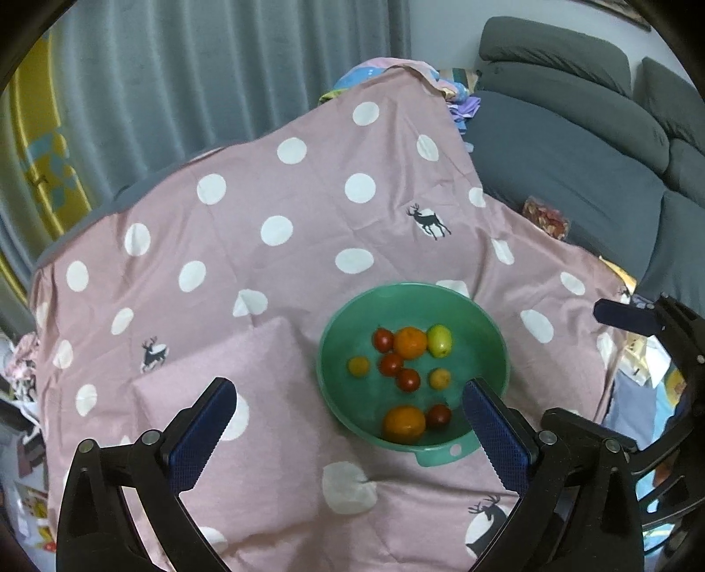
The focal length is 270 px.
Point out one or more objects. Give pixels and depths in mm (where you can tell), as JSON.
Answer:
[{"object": "flat pink cushion", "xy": [238, 374], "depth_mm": 349}, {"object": "grey sofa", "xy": [595, 145]}, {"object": "green bowl", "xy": [480, 321], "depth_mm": 297}, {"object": "green fruit", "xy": [440, 339], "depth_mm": 328}, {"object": "pink polka-dot cloth", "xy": [286, 198], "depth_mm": 549}]

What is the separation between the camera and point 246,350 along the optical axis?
35.8 cm

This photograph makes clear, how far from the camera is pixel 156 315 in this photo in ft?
1.440

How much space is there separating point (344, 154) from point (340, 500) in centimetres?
62.8

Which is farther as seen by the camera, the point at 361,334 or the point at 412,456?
the point at 361,334

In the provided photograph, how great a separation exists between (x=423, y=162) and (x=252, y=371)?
0.540m

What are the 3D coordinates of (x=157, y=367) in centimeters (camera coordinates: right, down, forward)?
(-29.6, 10.3, 33.1)

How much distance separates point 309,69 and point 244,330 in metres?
1.040

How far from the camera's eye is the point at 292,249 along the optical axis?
1.701 feet

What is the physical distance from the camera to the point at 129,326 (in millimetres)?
422

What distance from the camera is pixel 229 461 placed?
26.9cm

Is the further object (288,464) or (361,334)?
(361,334)

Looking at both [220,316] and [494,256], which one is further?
[494,256]

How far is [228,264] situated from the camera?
1.633 ft

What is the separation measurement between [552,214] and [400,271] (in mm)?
407

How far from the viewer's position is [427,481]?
234 mm

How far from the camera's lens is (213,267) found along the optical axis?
1.618ft

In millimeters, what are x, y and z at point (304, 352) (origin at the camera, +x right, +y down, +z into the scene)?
(-58, 67, 337)
